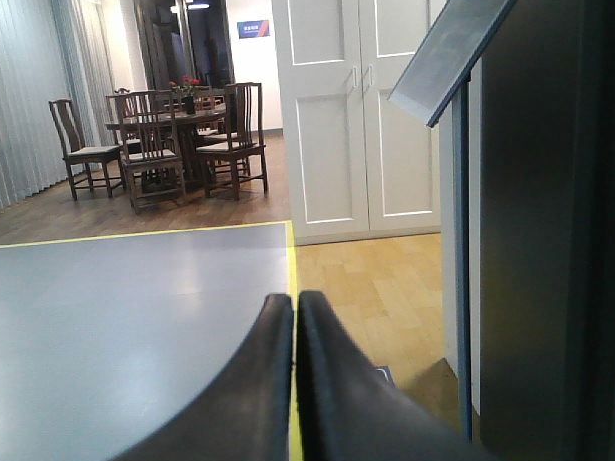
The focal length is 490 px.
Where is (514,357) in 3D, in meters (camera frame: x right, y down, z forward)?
(0.431, 0.266, 1.056)

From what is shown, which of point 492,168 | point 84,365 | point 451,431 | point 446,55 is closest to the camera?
point 451,431

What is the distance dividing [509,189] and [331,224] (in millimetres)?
1735

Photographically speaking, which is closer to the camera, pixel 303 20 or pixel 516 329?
pixel 516 329

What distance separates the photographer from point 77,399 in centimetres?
130.3

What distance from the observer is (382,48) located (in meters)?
2.43

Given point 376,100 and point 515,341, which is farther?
point 376,100

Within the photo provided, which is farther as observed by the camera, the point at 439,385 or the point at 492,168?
the point at 439,385

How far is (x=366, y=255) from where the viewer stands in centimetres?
251.0

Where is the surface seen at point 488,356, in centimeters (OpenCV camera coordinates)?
(43.8, 30.6, 122.3)

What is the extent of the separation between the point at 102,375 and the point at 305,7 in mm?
1856

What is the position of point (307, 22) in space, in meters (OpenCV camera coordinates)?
(0.001, -1.019, 2.361)

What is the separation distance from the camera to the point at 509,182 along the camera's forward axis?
0.97m

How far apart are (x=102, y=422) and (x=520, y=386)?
36.97 inches

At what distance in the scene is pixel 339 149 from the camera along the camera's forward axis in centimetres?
258.4

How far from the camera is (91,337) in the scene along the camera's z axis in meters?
1.66

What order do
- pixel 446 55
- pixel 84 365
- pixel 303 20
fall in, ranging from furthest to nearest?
pixel 303 20 → pixel 84 365 → pixel 446 55

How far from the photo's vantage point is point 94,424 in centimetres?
116.4

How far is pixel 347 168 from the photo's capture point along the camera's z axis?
8.581 ft

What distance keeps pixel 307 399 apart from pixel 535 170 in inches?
34.29

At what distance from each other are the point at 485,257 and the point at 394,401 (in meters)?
1.14

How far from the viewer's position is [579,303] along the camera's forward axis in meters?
0.39

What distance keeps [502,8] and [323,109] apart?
78.57 inches
